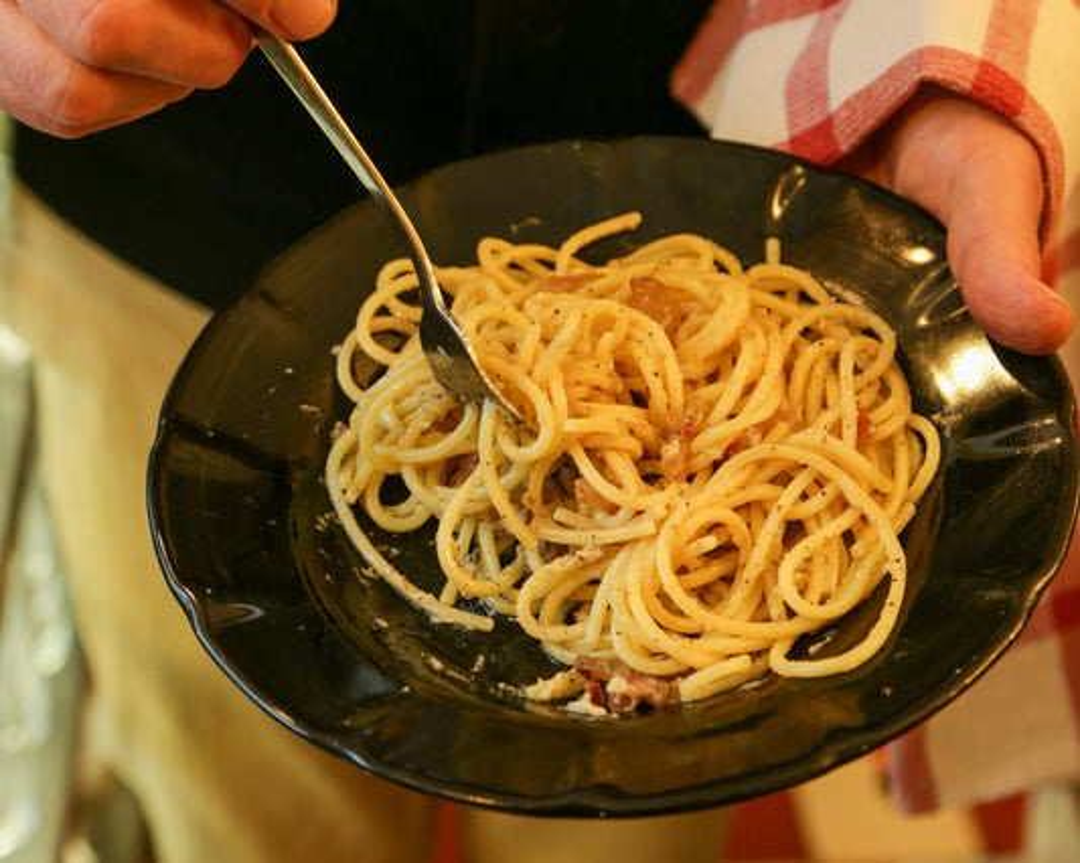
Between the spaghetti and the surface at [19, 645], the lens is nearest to the spaghetti.
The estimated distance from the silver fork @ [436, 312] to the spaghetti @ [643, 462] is 7 cm.
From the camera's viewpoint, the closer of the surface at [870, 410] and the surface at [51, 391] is the surface at [870, 410].
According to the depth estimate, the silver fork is 47 cm from the camera.
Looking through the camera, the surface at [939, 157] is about 49 cm away.
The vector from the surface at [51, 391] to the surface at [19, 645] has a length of 9 cm.
